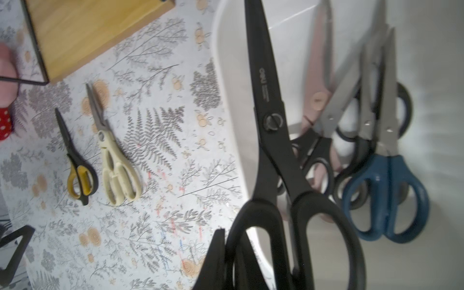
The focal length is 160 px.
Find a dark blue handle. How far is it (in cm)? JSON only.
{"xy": [402, 175], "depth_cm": 13.5}
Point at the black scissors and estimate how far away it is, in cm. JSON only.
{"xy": [258, 213], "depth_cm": 7.8}
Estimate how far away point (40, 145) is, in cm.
35.5
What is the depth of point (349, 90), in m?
0.151
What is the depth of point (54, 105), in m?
0.321
